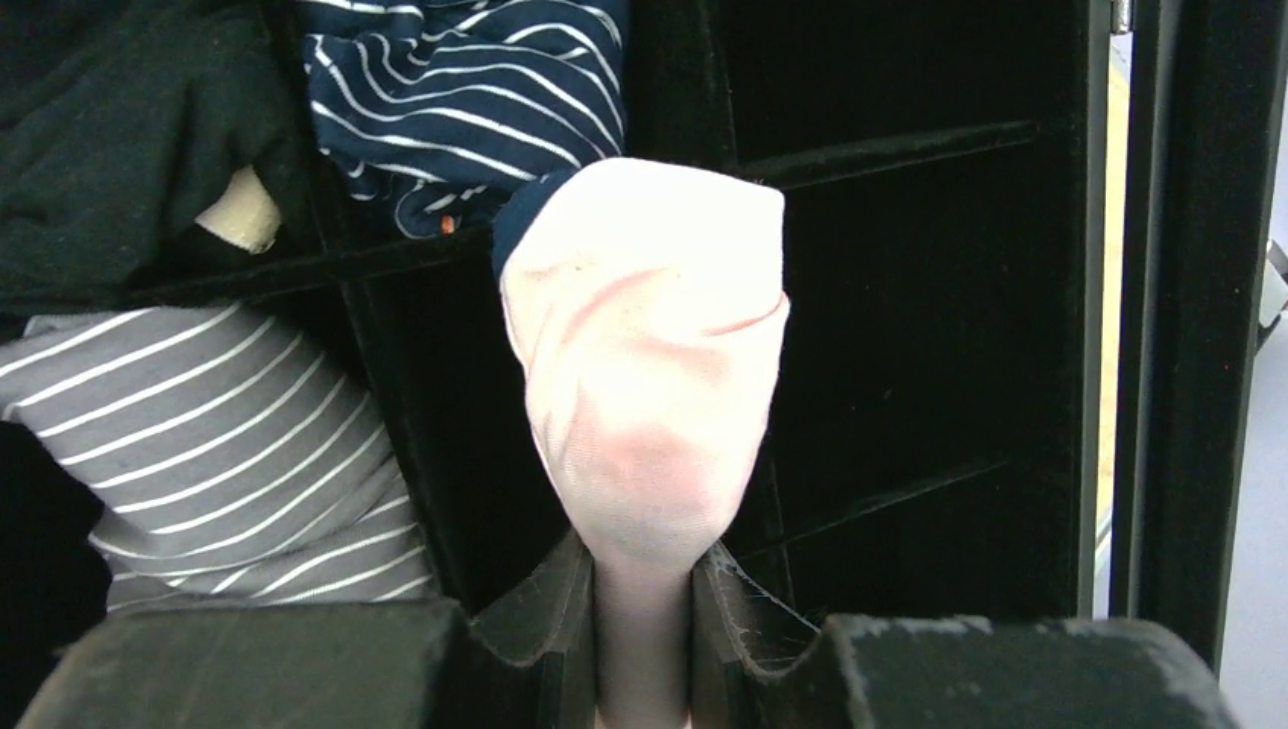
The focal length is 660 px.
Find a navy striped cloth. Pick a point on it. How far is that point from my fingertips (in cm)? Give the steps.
Where the fingertips would meet: at (645, 535), depth ≈ 14.6 cm
Navy striped cloth: at (462, 90), depth ≈ 11.2 cm
Forward = object depth - fingertip depth = 11.2 - 14.6 = -3.4 cm
Right of the fingertips ≈ -3.1 cm
Down from the fingertips ≈ -8.4 cm
Total distance = √(forward² + right² + down²) = √((-3.4)² + (-3.1)² + (-8.4)²) = 9.6 cm
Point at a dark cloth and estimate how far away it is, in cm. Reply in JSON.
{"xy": [154, 105], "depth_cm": 9.9}
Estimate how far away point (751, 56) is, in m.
0.187
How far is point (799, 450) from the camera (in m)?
0.204
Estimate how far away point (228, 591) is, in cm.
13.2
